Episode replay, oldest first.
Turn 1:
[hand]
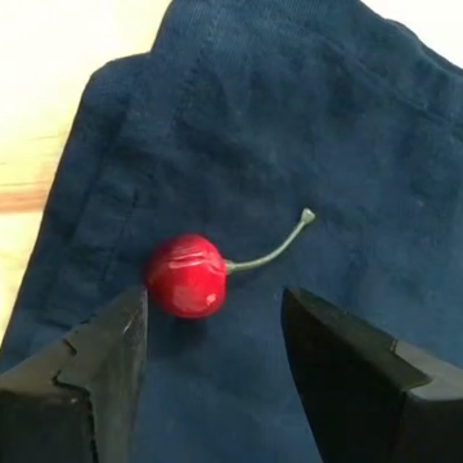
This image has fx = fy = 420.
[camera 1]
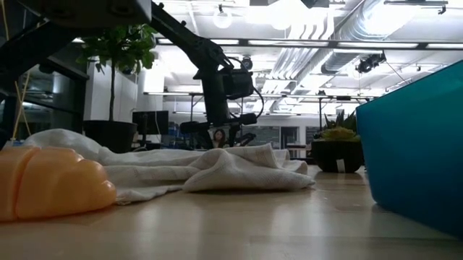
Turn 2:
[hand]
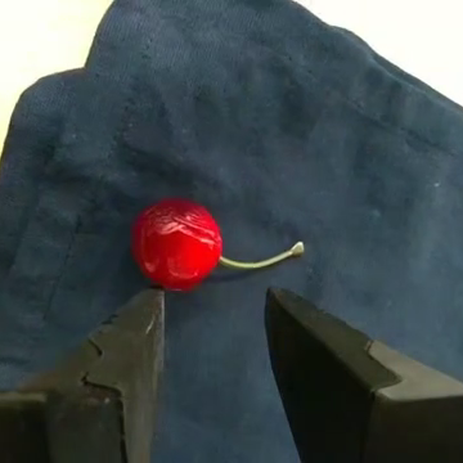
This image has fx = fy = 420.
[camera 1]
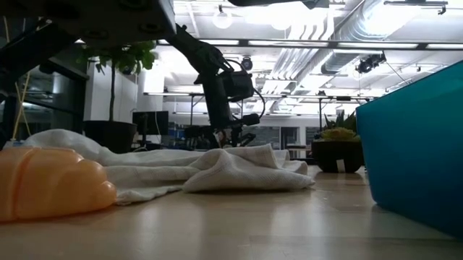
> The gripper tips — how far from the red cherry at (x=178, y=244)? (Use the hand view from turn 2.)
0.023 m.
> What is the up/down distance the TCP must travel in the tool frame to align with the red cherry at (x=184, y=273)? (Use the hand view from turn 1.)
Up 0.009 m.
